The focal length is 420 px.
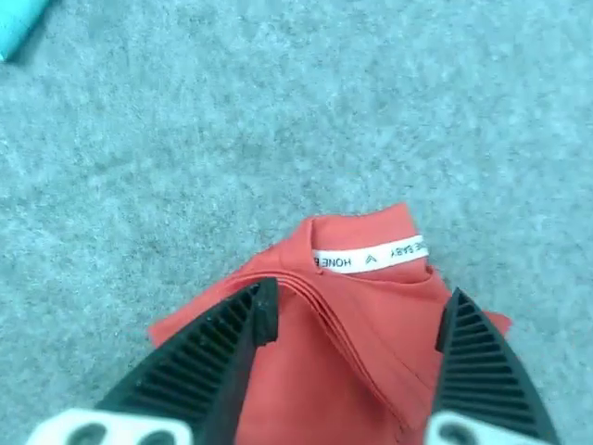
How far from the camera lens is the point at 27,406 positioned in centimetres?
17.9

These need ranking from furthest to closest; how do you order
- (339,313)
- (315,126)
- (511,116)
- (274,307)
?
(511,116), (315,126), (339,313), (274,307)

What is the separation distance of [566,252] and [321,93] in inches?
6.51

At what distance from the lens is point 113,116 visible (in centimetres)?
19.8

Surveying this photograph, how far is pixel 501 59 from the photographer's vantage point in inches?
9.57

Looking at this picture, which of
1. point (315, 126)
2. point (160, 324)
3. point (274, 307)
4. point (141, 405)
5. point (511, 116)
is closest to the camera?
point (141, 405)

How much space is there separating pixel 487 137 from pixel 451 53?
52 millimetres

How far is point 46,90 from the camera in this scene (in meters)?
0.194

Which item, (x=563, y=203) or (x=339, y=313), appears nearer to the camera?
(x=339, y=313)

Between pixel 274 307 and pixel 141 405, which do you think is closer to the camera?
pixel 141 405

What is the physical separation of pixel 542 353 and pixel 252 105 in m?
0.205

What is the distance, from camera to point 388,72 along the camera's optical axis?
0.228 meters

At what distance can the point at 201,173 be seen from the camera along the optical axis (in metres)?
0.203

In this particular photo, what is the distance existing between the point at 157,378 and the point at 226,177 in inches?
5.18

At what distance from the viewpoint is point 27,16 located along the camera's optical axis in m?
0.188

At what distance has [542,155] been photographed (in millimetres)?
243

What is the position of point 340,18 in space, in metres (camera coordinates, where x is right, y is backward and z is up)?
(0.019, -0.226, 0.111)

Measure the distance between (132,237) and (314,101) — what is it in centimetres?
11.3

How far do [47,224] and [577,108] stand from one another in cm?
29.4

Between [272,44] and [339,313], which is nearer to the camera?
[339,313]

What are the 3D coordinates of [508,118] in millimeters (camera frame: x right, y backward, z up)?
(116, -241, 60)

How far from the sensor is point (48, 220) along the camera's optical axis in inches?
7.42

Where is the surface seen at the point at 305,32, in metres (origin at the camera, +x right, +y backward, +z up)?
(0.000, -0.222, 0.100)
